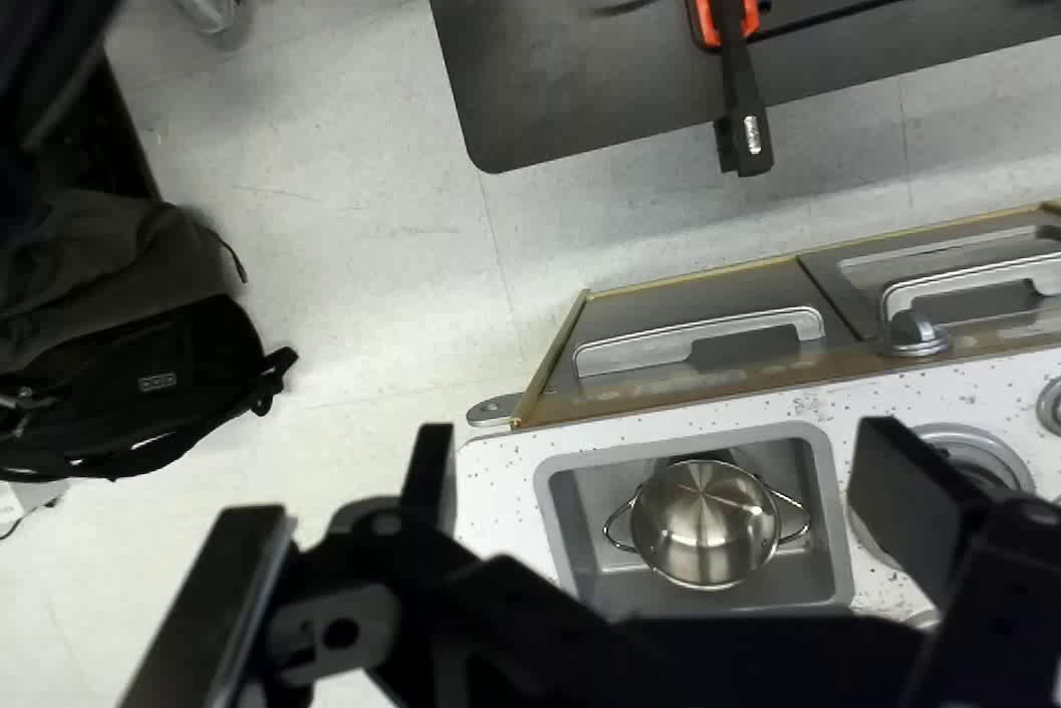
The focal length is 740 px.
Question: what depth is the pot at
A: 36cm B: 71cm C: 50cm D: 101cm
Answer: B

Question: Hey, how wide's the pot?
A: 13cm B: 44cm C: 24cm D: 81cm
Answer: A

